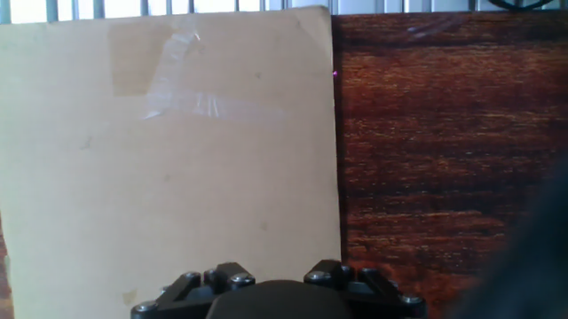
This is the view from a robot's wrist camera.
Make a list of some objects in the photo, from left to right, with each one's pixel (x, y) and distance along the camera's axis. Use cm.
- brown cardboard sheet: [138, 154], 34.0 cm
- clear plastic tape: [165, 92], 33.6 cm

